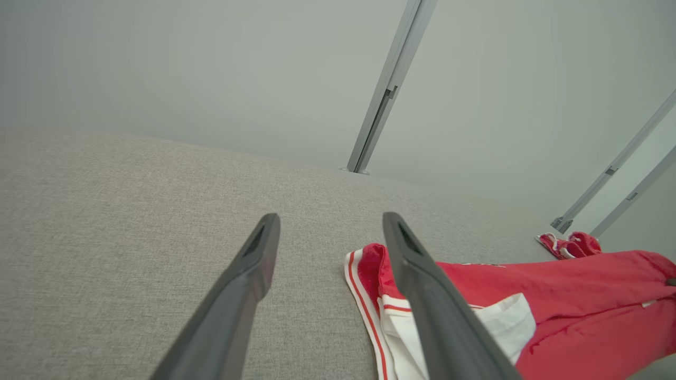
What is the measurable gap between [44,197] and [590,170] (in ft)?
4.599

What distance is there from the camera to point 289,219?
304mm

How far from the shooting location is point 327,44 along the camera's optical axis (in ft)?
1.922

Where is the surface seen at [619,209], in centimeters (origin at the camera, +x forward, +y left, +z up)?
(90.2, -104.1, -9.8)

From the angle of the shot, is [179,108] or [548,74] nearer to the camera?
[179,108]

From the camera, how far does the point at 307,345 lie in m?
0.193

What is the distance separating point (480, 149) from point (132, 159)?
871 millimetres

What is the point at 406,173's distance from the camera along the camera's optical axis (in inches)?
32.93

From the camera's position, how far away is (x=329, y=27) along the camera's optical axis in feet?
1.864

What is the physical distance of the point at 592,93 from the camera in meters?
0.749

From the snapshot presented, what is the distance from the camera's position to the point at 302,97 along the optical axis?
25.38 inches

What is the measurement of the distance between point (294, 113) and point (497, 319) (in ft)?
1.935

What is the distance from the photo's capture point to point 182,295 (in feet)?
0.647

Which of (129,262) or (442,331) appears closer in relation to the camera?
(442,331)

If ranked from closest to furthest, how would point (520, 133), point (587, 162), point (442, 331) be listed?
point (442, 331) < point (520, 133) < point (587, 162)

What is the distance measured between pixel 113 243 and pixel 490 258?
1.434 feet

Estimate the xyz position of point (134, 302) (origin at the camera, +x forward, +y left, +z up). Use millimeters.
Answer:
(183, 145, -87)

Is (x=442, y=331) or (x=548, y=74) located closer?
(x=442, y=331)

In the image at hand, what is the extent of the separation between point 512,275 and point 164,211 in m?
0.392

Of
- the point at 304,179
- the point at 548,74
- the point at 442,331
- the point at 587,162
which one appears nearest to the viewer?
the point at 442,331

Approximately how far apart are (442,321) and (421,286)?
0.037ft

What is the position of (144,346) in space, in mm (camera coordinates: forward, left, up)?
(164, 124, -107)

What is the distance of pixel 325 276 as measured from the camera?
24.8cm
